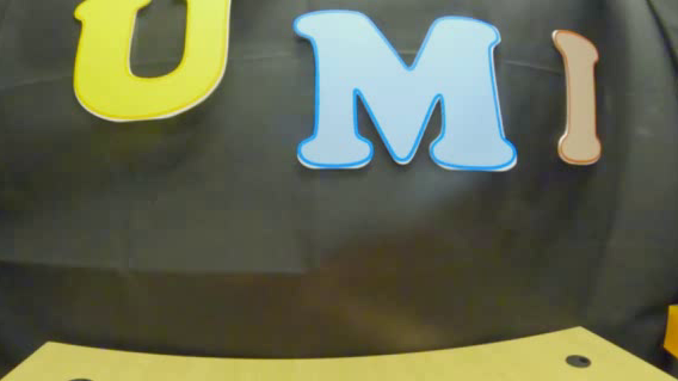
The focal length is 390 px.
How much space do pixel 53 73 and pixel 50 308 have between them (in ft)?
1.655

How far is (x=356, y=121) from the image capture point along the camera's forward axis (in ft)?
1.969

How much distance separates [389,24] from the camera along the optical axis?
606 millimetres

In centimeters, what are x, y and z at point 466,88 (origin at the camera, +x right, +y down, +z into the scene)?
(22.5, -19.9, 61.6)

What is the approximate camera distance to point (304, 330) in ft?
2.019

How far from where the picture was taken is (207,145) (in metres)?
0.575

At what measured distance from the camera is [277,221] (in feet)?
1.930

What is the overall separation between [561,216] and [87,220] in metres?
0.894

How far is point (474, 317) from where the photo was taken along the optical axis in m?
0.678

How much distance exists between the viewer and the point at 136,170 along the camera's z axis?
1.825 feet

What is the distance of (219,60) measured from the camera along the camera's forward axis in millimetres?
580

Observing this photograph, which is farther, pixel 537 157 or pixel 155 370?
pixel 537 157

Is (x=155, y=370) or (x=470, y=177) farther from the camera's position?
(x=470, y=177)

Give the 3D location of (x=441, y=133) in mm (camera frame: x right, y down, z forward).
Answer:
(174, -110, 622)

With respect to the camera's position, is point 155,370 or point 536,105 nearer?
point 155,370

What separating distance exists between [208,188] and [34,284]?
40.3 centimetres

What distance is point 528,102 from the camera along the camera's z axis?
64.2 cm

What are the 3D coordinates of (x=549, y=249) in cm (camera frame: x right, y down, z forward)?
(44.0, 12.0, 69.2)

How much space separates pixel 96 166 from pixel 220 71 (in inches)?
10.86

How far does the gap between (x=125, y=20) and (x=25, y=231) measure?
473mm

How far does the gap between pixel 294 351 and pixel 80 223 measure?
45.7 cm
